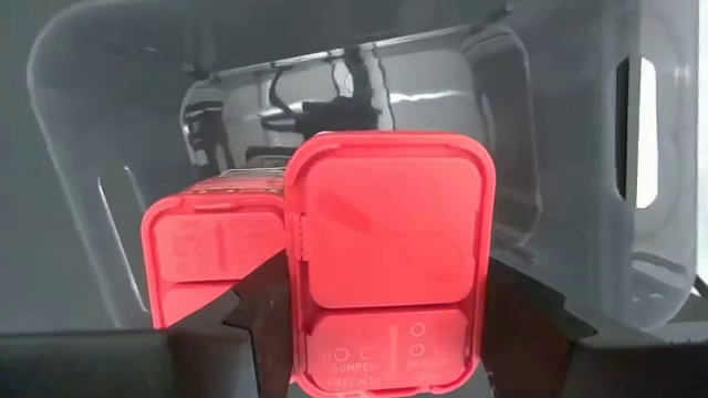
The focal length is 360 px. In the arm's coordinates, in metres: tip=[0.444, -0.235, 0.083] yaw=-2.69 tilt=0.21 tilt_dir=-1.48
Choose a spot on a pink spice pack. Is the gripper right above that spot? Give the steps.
Pink spice pack: at (386, 260)
Going straight down, the gripper lands at: (391, 261)
Offset right in the picture ≈ -0.006 m
Offset up in the picture ≈ 0.011 m
Picture right, in the arm's axes = (cos(yaw), sin(yaw)) = (cos(-2.69), sin(-2.69)) = (-0.900, -0.436)
Picture up, in the arm's axes = (-sin(yaw), cos(yaw)) = (0.436, -0.900)
Move = offset right × picture right + offset up × picture up = -0.006 × (-0.900, -0.436) + 0.011 × (0.436, -0.900) = (0.010, -0.007) m
New position = tip + move = (0.444, -0.235) + (0.010, -0.007) = (0.454, -0.242) m
Length of the move = √(0.010² + (-0.007)²) = 0.012 m
Lined up (within 0.02 m)? 0.012 < 0.02, so yes
